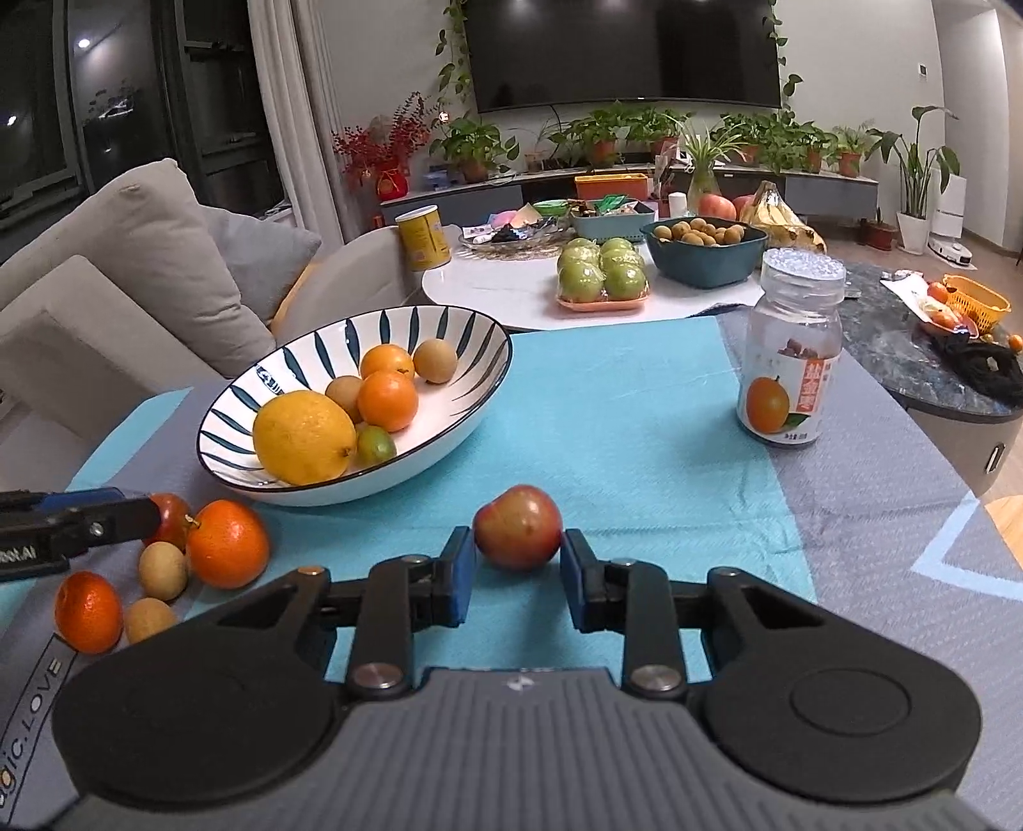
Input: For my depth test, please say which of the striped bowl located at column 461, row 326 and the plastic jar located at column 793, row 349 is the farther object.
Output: The striped bowl.
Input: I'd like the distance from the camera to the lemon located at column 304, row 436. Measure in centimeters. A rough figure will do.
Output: Around 19 centimeters.
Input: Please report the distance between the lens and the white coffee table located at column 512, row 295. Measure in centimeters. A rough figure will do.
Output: Around 71 centimeters.
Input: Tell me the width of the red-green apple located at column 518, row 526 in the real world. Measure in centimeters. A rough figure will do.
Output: Around 3 centimeters.
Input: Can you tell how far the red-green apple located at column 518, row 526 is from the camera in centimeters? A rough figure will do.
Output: Around 14 centimeters.
